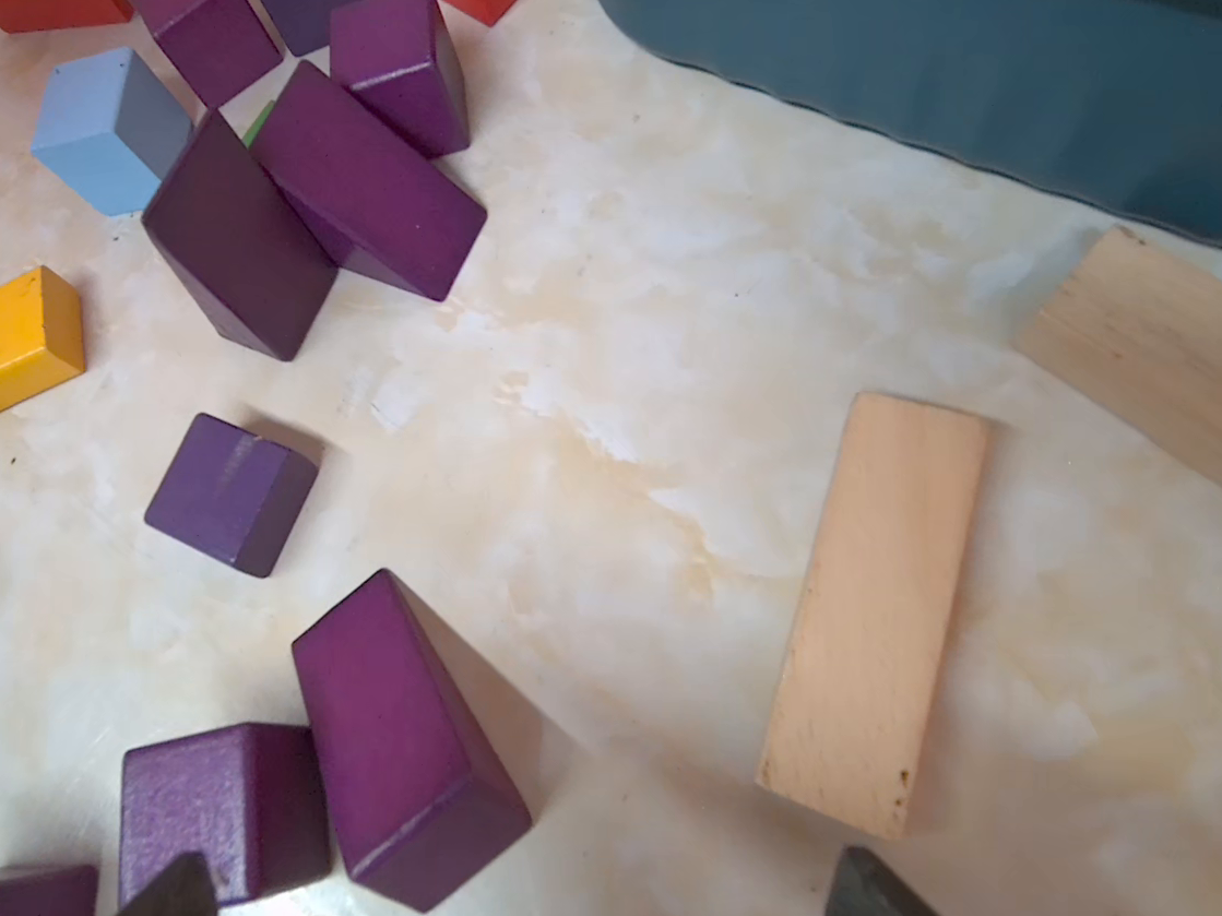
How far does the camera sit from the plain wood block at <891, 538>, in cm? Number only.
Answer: 13.8
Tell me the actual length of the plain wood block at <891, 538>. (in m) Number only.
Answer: 0.074
